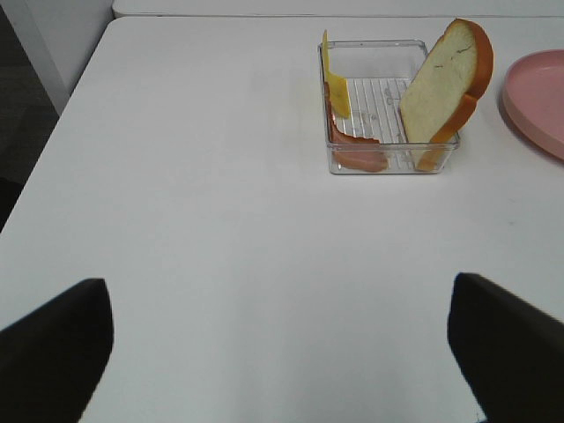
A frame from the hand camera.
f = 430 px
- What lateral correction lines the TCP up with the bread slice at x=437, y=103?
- Taken left-right from the claw, the bread slice at x=437, y=103 is located 165 mm to the right.
